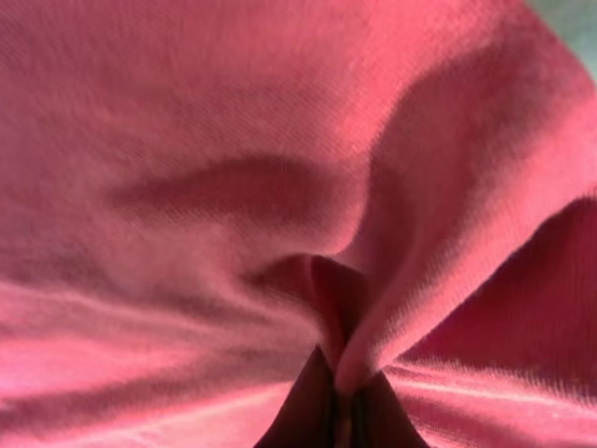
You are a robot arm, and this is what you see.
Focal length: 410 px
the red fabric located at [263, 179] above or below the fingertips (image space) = above
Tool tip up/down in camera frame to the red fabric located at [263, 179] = up
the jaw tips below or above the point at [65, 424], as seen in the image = above
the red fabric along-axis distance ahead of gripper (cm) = 0.8
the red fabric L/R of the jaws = left
